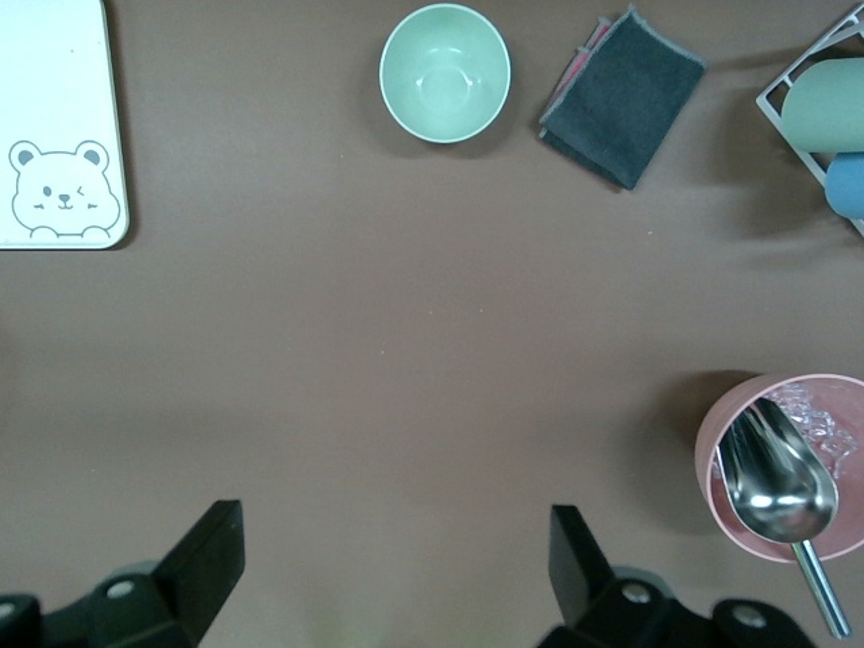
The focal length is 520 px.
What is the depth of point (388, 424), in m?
0.598
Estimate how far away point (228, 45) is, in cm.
52.6
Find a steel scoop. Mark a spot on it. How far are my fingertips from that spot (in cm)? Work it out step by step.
Where the fingertips would meet: pixel (401, 516), depth ≈ 16.4 cm
Steel scoop: pixel (776, 478), depth ≈ 52.9 cm
Ahead = object depth − fingertip depth = 52.9 − 16.4 = 36.5 cm
Right of the fingertips ≈ 36.0 cm
Down from the fingertips ≈ 9.6 cm
Straight-line distance = √(ahead² + right² + down²) = √(36.5² + 36.0² + 9.6²) = 52.2 cm
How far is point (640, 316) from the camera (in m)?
0.570
